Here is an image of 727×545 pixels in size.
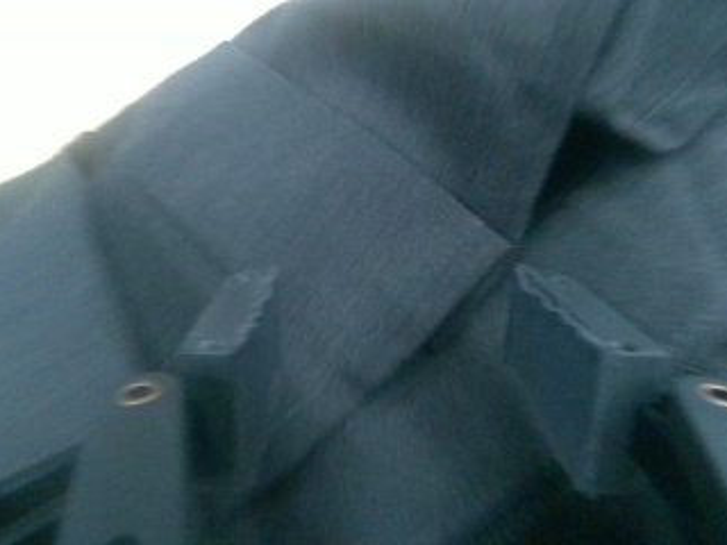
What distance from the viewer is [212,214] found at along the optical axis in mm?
153

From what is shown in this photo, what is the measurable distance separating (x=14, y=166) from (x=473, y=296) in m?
0.233

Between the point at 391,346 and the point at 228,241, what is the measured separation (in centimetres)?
6.1

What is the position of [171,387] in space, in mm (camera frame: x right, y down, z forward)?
(-27, 16, 68)

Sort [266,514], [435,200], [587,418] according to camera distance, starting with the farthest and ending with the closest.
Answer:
[435,200] → [266,514] → [587,418]

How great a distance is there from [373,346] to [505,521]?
0.043 metres

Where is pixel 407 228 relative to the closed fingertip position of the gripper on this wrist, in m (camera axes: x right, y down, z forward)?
(0.005, -0.018, 0.017)

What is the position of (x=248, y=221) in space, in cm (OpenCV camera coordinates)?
(-3.4, -1.5, 14.7)

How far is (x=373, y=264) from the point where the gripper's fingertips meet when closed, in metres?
0.015

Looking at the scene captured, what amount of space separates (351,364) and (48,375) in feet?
0.263

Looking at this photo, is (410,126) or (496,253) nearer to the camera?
(496,253)

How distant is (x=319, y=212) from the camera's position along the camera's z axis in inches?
5.53

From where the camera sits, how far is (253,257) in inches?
5.33

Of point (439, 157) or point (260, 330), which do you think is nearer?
point (260, 330)

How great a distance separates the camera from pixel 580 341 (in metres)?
0.077

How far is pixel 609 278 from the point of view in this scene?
0.348 feet

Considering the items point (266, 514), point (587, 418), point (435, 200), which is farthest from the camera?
point (435, 200)

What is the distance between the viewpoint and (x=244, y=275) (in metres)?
0.104

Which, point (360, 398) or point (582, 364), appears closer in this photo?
point (582, 364)

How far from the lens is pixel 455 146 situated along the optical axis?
5.39 inches

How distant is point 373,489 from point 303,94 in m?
0.133

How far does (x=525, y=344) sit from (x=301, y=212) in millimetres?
76

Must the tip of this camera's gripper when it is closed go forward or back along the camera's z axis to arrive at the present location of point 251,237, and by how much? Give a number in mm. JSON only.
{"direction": "forward", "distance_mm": 29}

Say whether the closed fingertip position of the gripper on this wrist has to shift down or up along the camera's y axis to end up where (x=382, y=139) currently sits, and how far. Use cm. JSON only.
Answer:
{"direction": "up", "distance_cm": 4.9}

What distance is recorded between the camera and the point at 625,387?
7.1cm

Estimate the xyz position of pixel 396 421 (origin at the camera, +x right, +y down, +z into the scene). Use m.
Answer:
(0.007, 0.032, 0.107)

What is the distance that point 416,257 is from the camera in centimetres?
12.3
